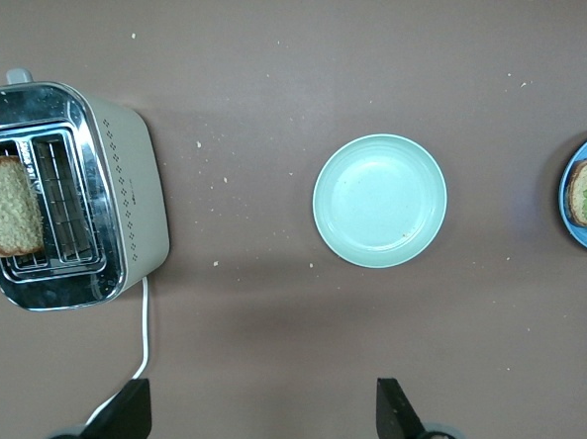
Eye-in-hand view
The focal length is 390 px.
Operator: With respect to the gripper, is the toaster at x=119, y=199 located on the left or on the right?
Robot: left
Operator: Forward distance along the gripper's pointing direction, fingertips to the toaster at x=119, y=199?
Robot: around 0.274 m
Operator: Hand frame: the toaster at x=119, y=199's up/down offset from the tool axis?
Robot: 0.086 m up
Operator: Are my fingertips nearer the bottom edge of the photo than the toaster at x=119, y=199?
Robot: yes
